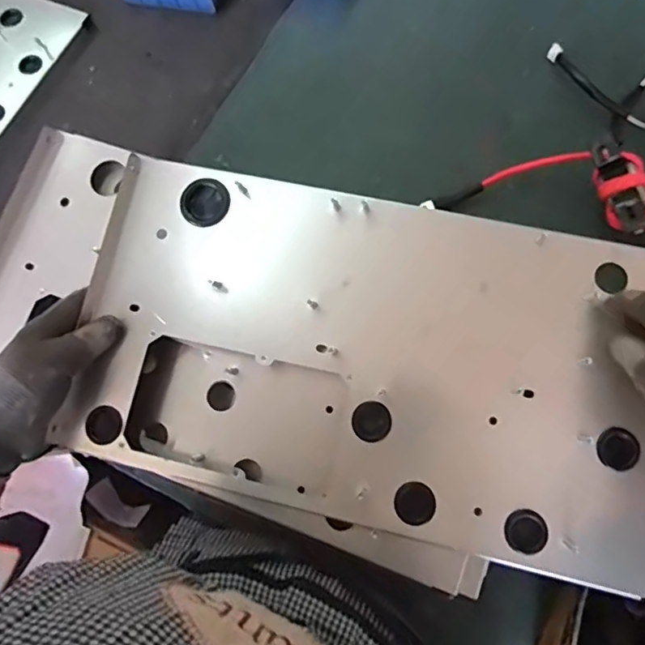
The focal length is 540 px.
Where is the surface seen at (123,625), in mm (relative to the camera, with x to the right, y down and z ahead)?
(-87, 132, 256)

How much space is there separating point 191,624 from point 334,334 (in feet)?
0.703

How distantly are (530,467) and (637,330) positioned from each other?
0.126 m

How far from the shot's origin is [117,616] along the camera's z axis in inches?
10.25

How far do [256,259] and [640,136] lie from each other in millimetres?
465

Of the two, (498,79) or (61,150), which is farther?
(498,79)

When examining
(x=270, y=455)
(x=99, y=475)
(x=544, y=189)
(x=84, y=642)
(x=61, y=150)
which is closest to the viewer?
(x=84, y=642)

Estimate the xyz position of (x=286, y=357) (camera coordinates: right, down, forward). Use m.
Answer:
(-0.028, 0.026, 0.432)

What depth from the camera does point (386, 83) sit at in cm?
65.8

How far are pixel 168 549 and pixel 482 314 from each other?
0.315 meters

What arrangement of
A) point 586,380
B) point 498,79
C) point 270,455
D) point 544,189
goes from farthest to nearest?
point 498,79 → point 544,189 → point 270,455 → point 586,380

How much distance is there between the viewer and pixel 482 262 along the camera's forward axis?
416 millimetres

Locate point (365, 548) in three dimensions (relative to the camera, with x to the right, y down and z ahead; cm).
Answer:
(3.4, 16.8, 41.9)

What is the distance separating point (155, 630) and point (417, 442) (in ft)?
0.709

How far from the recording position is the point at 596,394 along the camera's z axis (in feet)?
1.281

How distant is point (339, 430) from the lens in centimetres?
43.4

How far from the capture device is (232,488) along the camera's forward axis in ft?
1.410

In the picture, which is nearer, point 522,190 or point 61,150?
point 61,150

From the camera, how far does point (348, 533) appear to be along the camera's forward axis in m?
0.424

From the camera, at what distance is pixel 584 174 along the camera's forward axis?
545mm

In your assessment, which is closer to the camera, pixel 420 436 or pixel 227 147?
pixel 420 436

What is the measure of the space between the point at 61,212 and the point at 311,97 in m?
0.328

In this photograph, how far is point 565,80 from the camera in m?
0.615
